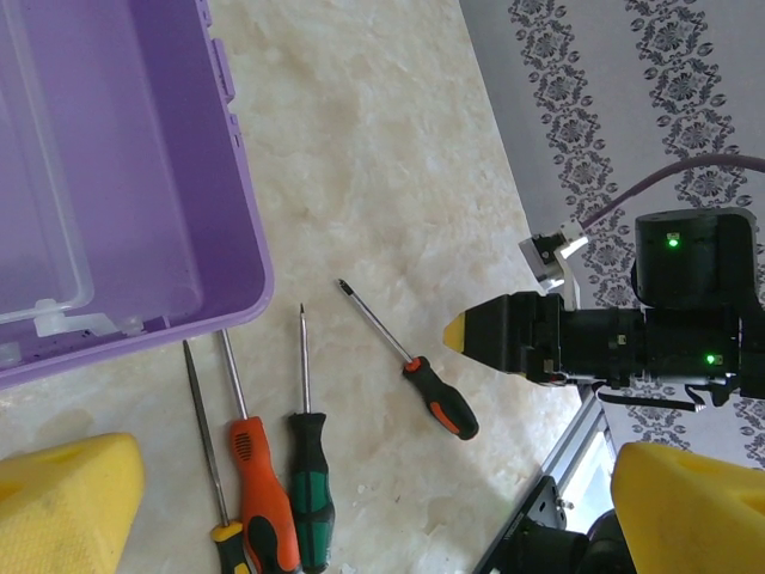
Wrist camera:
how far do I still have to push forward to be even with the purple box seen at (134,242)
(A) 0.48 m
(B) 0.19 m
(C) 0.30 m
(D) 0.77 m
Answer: (B)
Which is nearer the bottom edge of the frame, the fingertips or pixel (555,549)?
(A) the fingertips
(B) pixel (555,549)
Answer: (B)
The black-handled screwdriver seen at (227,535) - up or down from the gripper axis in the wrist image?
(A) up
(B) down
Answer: (B)
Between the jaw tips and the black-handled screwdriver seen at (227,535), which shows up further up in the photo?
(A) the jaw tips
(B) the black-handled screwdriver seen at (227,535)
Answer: (A)
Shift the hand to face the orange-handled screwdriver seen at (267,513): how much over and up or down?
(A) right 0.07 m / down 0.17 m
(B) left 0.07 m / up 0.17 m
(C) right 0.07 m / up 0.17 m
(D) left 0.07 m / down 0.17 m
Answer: (D)
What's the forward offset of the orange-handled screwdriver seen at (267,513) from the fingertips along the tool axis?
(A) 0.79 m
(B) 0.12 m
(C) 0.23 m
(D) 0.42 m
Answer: (B)
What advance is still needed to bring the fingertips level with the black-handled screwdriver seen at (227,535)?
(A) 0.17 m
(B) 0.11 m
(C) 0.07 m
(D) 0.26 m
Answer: (B)
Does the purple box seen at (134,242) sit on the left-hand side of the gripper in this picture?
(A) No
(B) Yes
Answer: (B)
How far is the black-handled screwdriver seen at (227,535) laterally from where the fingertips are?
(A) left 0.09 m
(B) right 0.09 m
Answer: (A)
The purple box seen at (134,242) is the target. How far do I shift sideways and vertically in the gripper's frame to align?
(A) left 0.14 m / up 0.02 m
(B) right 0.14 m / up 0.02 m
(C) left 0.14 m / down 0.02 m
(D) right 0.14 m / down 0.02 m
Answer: (C)
